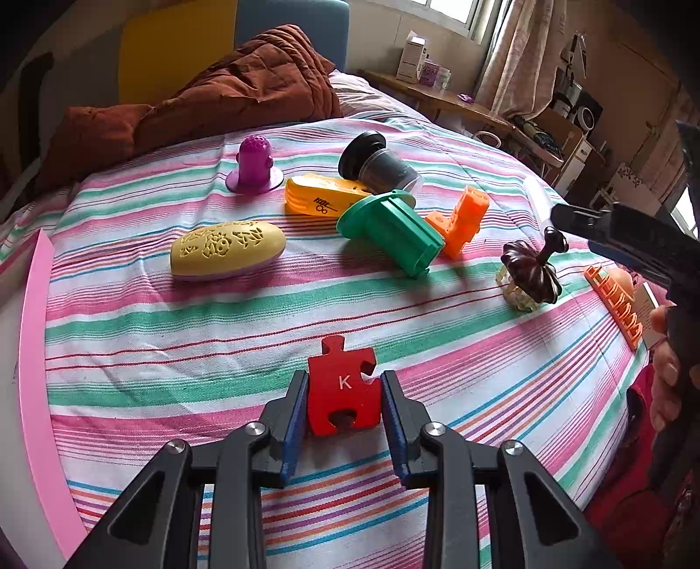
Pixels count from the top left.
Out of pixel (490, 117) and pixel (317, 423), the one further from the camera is pixel (490, 117).
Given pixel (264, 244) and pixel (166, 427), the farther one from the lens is pixel (264, 244).
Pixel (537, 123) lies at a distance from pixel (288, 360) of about 199.4 centimeters.
